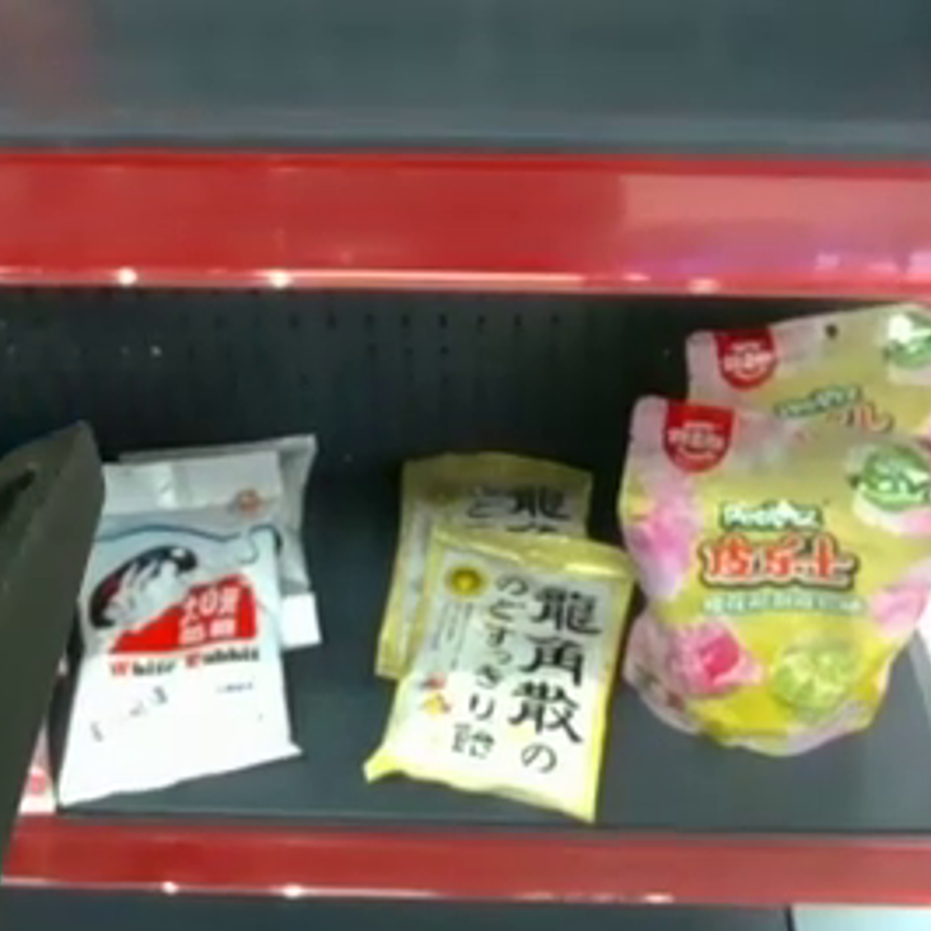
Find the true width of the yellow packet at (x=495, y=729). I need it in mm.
119 mm

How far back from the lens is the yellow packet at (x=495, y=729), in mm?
666 mm

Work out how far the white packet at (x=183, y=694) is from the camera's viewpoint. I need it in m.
0.679 m

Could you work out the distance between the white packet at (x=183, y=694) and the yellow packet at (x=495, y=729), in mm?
184 mm

